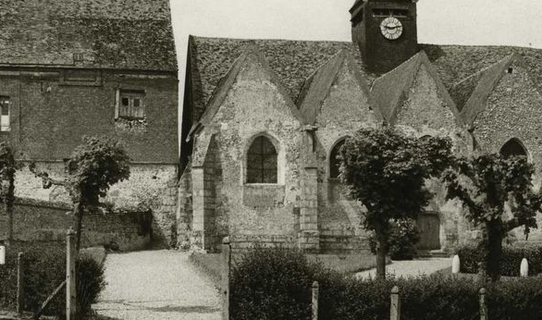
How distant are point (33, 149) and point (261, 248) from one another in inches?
1087

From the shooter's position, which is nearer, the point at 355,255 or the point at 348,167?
the point at 348,167

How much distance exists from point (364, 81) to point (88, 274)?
2259cm

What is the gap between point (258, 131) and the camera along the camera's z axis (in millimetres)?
37642

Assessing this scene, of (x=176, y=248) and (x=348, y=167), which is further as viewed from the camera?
(x=176, y=248)

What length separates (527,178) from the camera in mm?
23937

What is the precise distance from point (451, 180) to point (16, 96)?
989 inches

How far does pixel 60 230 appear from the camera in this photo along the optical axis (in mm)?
37609

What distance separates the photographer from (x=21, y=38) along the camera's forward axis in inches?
1722

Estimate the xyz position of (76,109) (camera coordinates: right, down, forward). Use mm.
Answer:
(-9199, -2381, 42895)

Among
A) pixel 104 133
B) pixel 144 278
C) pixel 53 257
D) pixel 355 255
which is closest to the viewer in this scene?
pixel 53 257

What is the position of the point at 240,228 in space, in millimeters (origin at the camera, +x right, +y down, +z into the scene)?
(-1245, 2753, 36658)

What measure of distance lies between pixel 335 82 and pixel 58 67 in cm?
1348

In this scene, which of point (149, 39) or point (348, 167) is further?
point (149, 39)

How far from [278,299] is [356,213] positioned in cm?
2215

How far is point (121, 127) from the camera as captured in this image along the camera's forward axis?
142 feet

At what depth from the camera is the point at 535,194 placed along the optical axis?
2465 cm

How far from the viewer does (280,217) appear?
3720 cm

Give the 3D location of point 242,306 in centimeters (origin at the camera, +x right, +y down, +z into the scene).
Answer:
(-50, 259, 1622)

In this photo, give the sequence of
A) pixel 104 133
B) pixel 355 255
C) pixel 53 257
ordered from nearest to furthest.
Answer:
pixel 53 257 → pixel 355 255 → pixel 104 133

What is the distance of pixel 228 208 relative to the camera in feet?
121

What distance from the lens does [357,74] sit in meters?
39.2

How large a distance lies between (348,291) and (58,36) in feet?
103
